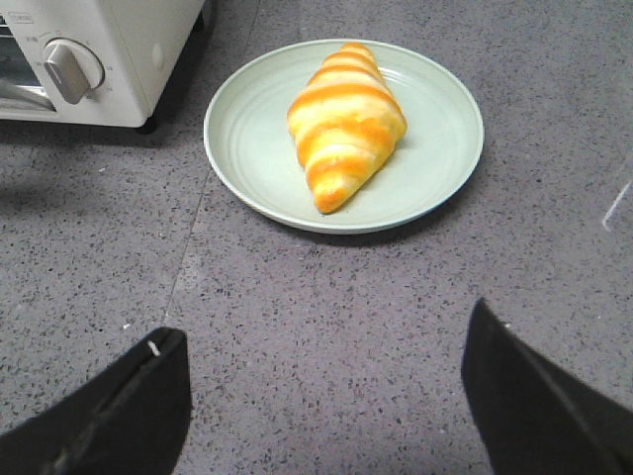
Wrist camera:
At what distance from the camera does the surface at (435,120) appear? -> Approx. 373 millimeters.
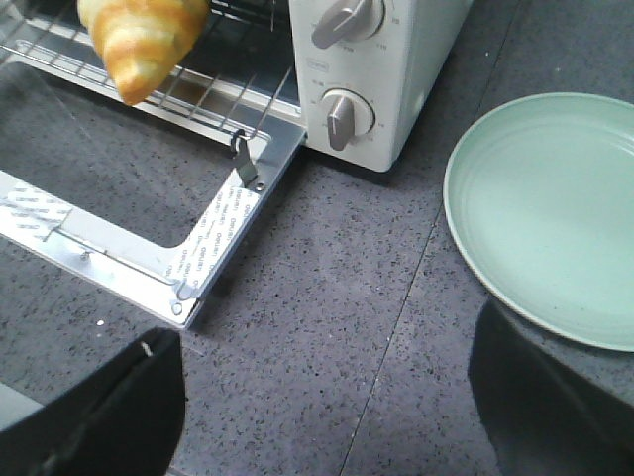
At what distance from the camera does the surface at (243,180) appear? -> Approx. 325 millimeters.
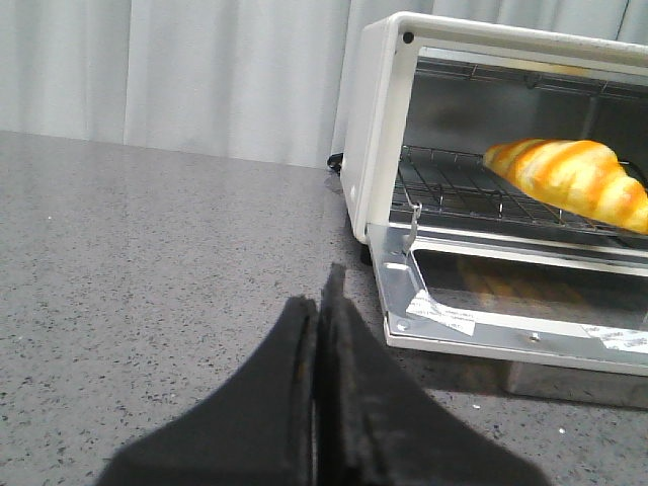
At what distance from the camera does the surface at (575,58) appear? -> Approx. 362 millimeters.
